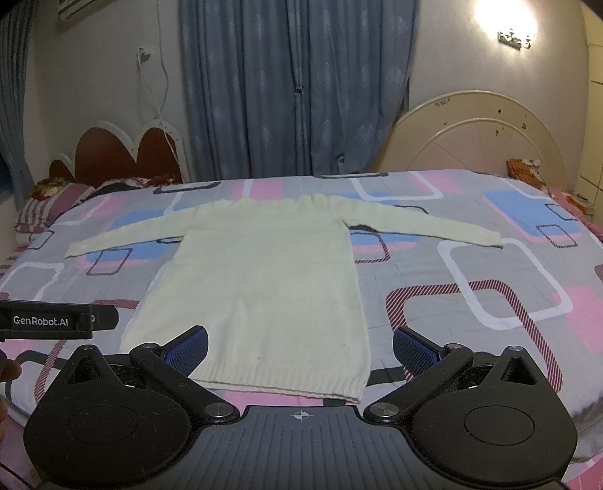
### Please compute the straight-line distance between the point at (277, 141) and the point at (283, 247). Use metres.
1.27

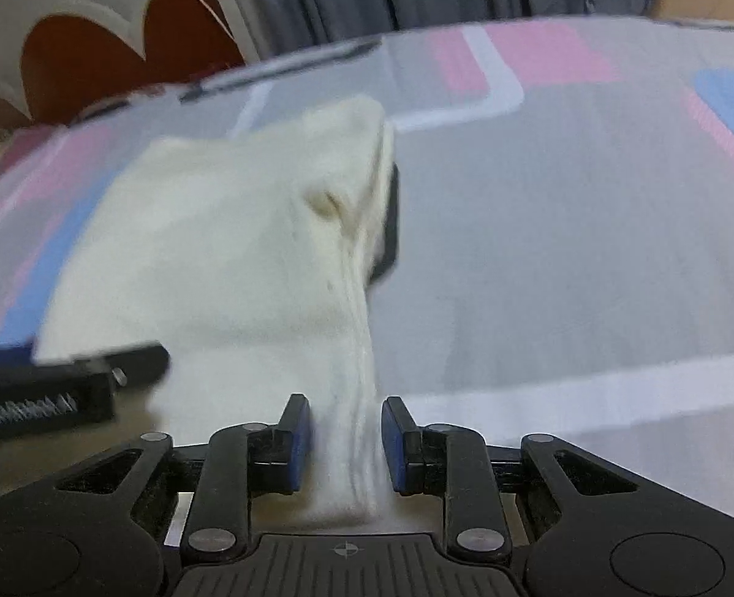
### Please compute the straight-line distance between the point at (394, 511) and the point at (601, 295). Use metres.
0.12

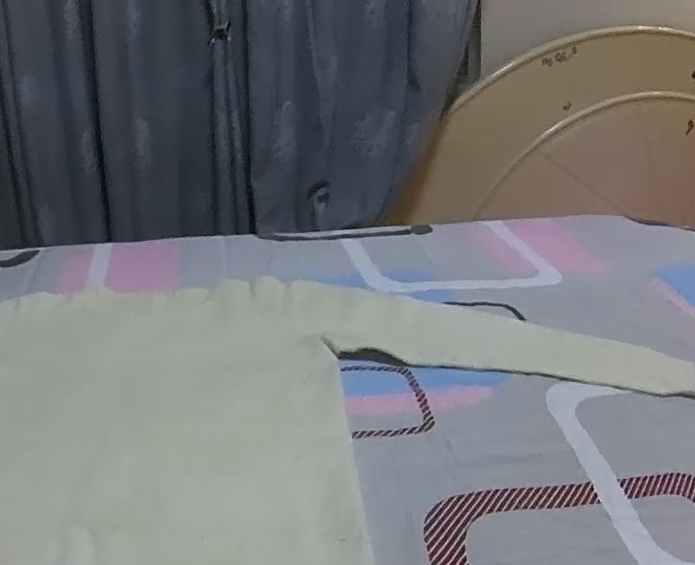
### Please compute the straight-line distance between the point at (245, 507) and the point at (630, 398). Use metres.
0.35

